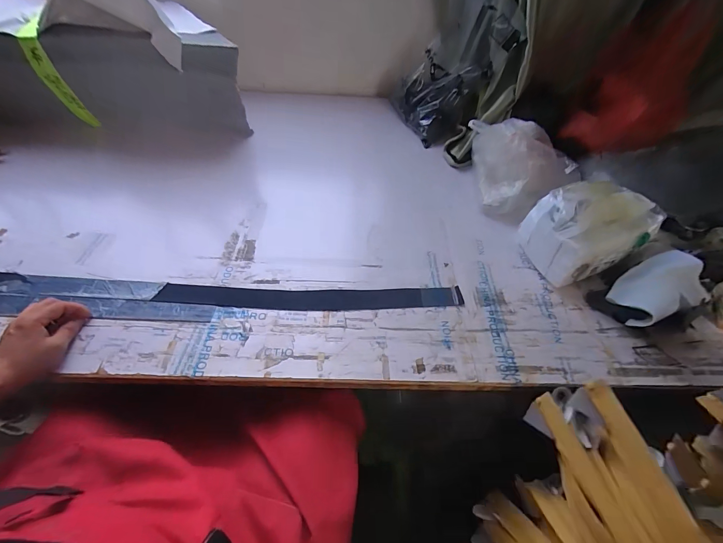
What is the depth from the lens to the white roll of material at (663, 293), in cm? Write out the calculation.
Edges: (606, 300), (701, 261)
Actual span parallel to the image plane ≈ 17.0 cm
Apparent span = √((701 − 606)² + (300 − 261)²) = 103 px
Focal length ≈ 340 px
Depth = focal length × actual span ÷ apparent span = 340 × 17.0 ÷ 103 = 56.1 cm
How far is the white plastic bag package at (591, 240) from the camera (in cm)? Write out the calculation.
Edges: (535, 267), (644, 196)
Actual span parallel to the image plane ≈ 23.5 cm
Apparent span = √((644 − 535)² + (267 − 196)²) = 130 px
Depth = focal length × actual span ÷ apparent span = 340 × 23.5 ÷ 130 = 61.5 cm
